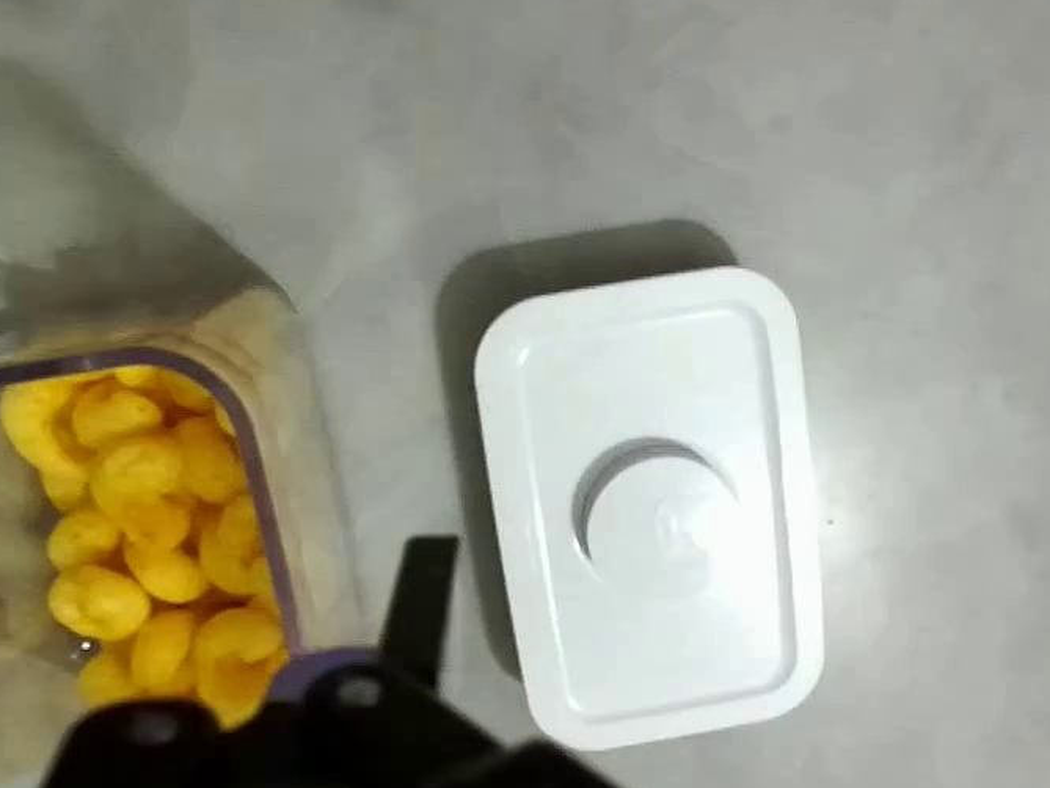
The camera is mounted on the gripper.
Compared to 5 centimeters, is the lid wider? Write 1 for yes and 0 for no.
1
